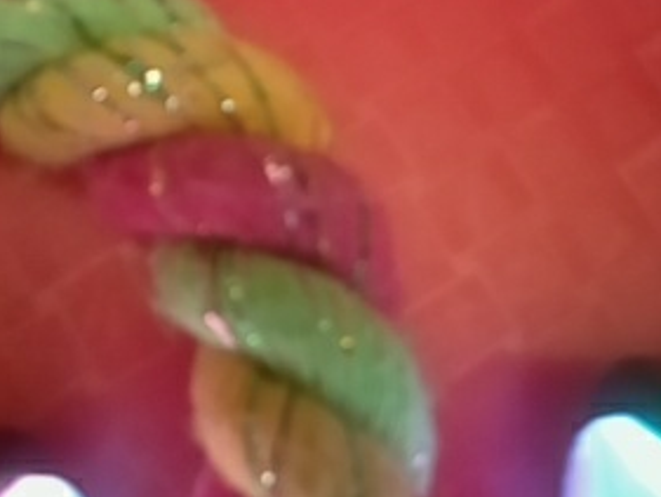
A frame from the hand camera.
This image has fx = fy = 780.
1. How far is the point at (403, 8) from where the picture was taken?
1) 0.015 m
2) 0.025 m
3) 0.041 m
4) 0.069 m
4
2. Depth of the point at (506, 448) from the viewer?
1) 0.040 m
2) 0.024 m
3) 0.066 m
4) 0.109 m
3
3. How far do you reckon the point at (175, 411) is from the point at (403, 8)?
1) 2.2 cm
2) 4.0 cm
2
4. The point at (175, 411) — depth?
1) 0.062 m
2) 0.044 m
1
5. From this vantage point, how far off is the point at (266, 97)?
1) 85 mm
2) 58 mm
2
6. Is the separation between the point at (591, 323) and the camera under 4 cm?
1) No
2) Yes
1
